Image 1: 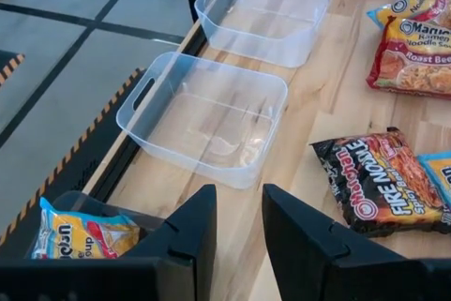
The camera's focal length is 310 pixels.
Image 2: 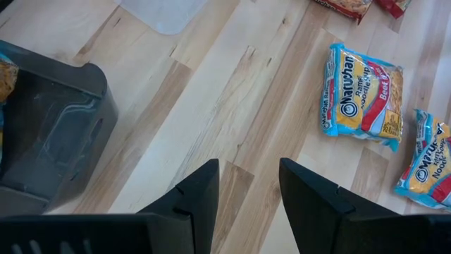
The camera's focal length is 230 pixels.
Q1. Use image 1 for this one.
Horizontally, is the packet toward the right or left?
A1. Right.

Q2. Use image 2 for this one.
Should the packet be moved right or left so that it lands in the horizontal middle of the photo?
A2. Left.

